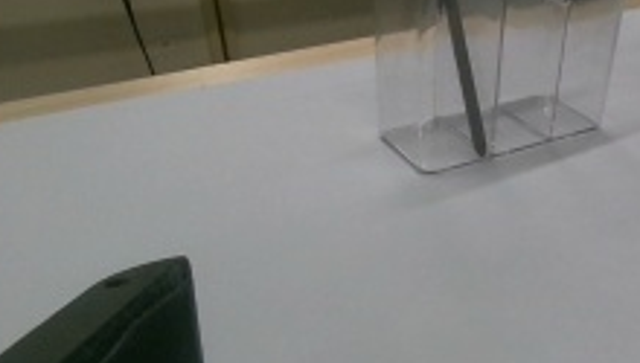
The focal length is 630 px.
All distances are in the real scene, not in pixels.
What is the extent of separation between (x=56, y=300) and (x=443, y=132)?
18.9 centimetres

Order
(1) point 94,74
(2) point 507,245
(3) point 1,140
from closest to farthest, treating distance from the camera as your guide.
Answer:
(2) point 507,245, (3) point 1,140, (1) point 94,74

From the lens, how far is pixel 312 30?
166.9 centimetres

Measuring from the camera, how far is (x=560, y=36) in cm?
31.9

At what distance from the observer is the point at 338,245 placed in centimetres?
28.6

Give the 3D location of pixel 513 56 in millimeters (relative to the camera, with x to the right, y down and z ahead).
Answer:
(98, -63, 314)

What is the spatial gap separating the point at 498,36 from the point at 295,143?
0.132m

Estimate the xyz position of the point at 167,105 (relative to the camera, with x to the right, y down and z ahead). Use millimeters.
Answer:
(-95, -47, 433)

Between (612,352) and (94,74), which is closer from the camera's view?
(612,352)

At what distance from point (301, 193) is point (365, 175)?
0.036 m

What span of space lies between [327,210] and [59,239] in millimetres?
121

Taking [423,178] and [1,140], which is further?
[1,140]

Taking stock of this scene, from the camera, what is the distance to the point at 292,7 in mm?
1622

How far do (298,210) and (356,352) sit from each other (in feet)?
0.331

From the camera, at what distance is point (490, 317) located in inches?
9.29

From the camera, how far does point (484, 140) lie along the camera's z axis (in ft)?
1.092

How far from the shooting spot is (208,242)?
297 mm

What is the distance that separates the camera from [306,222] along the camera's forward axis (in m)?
0.305

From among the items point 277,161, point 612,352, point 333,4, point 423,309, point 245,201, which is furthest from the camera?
point 333,4

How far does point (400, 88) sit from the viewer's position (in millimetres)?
329

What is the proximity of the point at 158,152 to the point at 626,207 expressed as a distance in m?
0.255

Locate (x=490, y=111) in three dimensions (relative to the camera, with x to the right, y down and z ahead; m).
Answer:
(0.089, -0.037, 0.324)

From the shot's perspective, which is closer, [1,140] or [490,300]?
[490,300]
